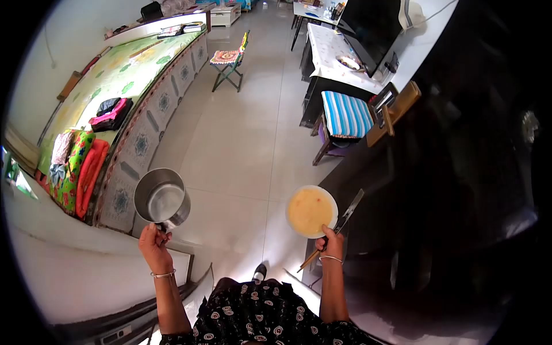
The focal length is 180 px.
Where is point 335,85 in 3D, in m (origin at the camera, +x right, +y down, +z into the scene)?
(0.593, -0.846, 1.531)

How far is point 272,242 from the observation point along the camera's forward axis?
1.346 meters

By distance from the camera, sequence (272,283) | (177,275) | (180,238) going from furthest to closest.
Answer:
(180,238), (177,275), (272,283)

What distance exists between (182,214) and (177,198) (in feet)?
0.140

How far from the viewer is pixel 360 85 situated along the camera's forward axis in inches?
45.81

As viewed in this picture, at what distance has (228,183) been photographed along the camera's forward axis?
1408mm

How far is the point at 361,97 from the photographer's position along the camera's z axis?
2.022m

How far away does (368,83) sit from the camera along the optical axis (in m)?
1.158

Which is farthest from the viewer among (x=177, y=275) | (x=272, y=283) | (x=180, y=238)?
(x=180, y=238)

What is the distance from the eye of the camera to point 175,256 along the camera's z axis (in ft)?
3.313

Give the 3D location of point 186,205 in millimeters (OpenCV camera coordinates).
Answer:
(-229, 86, 409)

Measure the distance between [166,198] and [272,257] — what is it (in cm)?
109.8

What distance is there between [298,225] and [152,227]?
1.202 ft

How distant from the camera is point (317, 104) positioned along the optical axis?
61.06 inches

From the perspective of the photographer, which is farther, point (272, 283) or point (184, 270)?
point (184, 270)

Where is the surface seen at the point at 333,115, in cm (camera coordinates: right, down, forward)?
(41.2, -40.0, 118.4)

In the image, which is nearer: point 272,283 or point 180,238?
point 272,283

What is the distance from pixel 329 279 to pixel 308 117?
62.89 inches

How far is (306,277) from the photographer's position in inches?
43.95

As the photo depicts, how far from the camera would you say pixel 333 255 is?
0.396 meters

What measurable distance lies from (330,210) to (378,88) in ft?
4.104

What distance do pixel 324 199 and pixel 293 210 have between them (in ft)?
0.347
